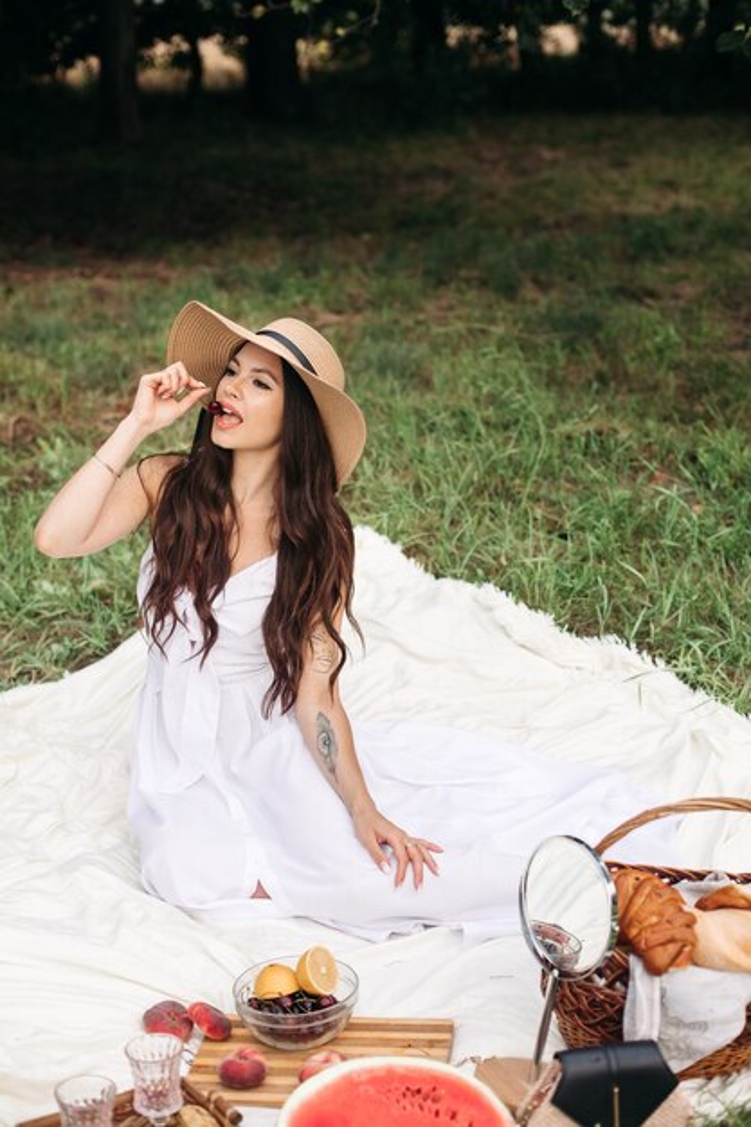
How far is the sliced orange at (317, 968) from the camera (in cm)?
314.8
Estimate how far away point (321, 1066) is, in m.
2.894
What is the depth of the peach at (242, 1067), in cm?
293.0
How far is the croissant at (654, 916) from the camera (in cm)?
286.1
